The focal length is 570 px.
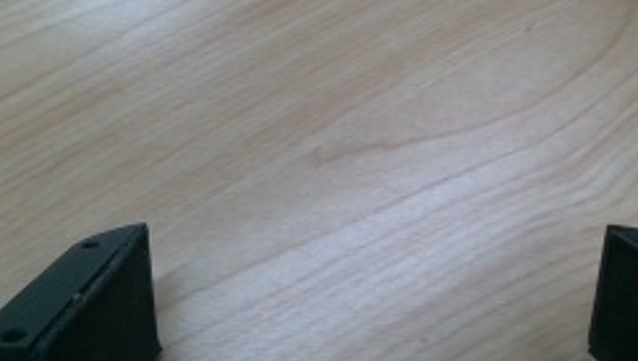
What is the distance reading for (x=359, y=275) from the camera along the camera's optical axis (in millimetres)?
108

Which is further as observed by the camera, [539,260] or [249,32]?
[249,32]

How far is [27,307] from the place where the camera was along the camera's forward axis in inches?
2.58

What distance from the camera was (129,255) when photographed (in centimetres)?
8.1

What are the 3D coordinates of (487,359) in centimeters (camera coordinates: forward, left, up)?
(10.1, -3.1, -3.3)

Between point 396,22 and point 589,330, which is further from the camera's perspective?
point 396,22

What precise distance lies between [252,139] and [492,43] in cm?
6.3

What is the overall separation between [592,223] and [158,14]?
108mm

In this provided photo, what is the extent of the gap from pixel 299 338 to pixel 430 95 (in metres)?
0.063

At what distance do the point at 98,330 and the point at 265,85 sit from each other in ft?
0.239

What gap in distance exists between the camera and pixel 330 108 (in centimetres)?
12.7

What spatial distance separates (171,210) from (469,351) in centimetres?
6.3

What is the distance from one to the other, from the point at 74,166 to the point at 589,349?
107 millimetres

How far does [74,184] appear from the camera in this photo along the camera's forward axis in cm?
11.5

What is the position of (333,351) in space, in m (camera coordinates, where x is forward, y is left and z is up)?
(0.101, -0.003, -0.031)

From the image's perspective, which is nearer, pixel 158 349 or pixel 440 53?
pixel 158 349

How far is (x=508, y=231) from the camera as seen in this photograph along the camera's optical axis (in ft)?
0.375

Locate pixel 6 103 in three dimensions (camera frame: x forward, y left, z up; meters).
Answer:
(0.124, 0.067, 0.016)

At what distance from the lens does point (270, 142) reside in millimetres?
122

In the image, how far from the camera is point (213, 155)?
120 millimetres

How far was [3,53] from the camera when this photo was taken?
130 mm
